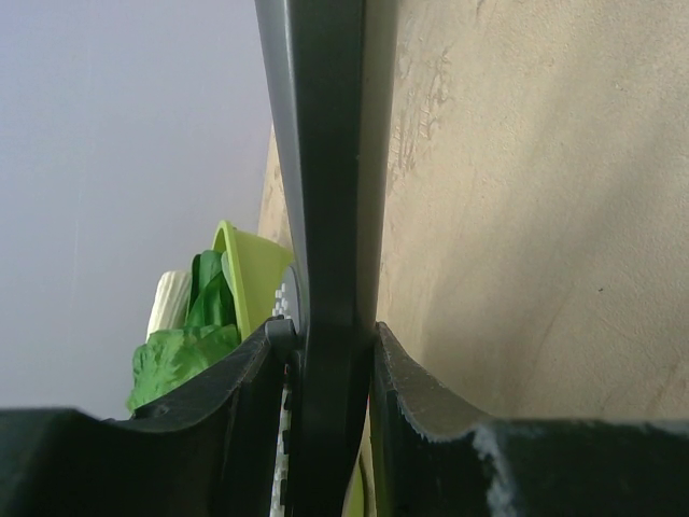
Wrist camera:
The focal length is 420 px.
Point (192, 362) or point (150, 145): which one is farther away from the camera? Reply in plain English.
Out of point (192, 362) and point (150, 145), the one further from the camera is point (150, 145).
farther from camera: point (140, 381) or point (539, 181)? Reply in plain English.
Given point (140, 381) and point (539, 181), the farther one from the lens is point (140, 381).
please estimate depth for point (566, 311)
Reply in plain English.
As far as I can tell, point (566, 311) is 16.2 cm from the camera.
Can you tell how far point (481, 400) is from the camera? Reply in plain English.
In camera coordinates, point (481, 400) has a depth of 19.8 cm.
I want to know how far point (74, 395) is from the camera. Reply in plain English.
The range from the camera to point (74, 395) is 57.5 cm.
